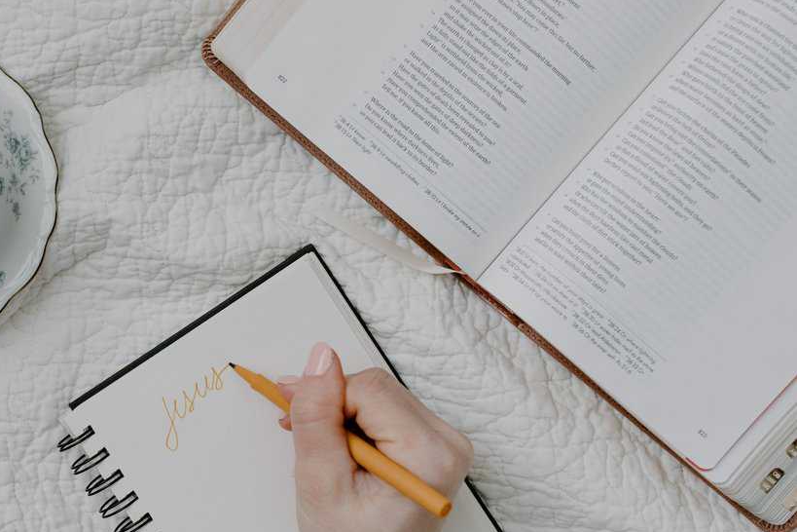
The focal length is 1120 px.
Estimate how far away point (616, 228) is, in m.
0.497
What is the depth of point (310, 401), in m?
0.461
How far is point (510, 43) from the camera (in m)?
0.497
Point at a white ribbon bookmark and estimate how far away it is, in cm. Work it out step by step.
Location: (379, 243)
Endpoints: (308, 209), (458, 272)
Size in pixels = sqrt((458 - 308)^2 + (272 - 209)^2) = 163 px
True size: about 7.7 cm
Depth = focal length * true size / size in pixels = 1120 * 7.7 / 163 = 52.9 cm
